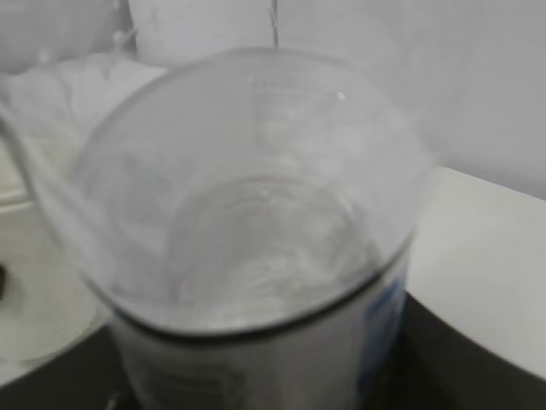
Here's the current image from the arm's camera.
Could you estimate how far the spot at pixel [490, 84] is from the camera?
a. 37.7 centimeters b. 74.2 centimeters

a

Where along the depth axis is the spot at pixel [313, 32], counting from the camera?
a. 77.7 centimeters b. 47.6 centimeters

b

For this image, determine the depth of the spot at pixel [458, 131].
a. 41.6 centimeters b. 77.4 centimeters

a

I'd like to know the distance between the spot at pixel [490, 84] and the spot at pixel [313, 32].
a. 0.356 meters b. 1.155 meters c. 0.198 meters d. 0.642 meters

c

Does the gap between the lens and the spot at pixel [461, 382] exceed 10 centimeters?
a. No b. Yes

a

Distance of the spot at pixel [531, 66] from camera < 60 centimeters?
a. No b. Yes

b

